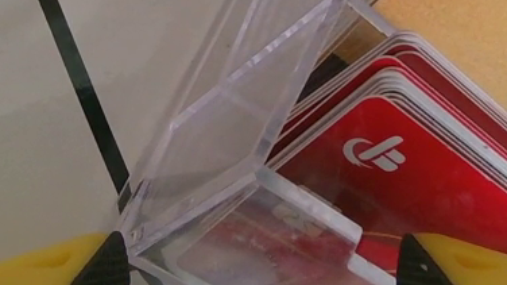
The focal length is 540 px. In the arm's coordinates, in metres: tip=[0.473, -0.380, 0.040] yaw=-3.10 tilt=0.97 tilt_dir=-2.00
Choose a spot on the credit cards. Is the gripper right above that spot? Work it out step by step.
Credit cards: pixel (459, 170)
Going straight down, the gripper lands at: (228, 258)
Error right in the image ≈ 0.024 m
Error up in the image ≈ 0.015 m
Image right, in the arm's axes = (cos(yaw), sin(yaw)) = (cos(-3.10), sin(-3.10)) = (-0.999, -0.042)
Image up, in the arm's axes = (-sin(yaw), cos(yaw)) = (0.042, -0.999)
Move = error right · image right + error up · image up = 0.024 · (-0.999, -0.042) + 0.015 · (0.042, -0.999) = (-0.023, -0.016) m
New position = tip + move = (0.473, -0.380) + (-0.023, -0.016) = (0.450, -0.396) m
Length of the move = √((-0.023)² + (-0.016)²) = 0.028 m
Lined up (within 0.02 m)? 0.028 ≥ 0.02, so no
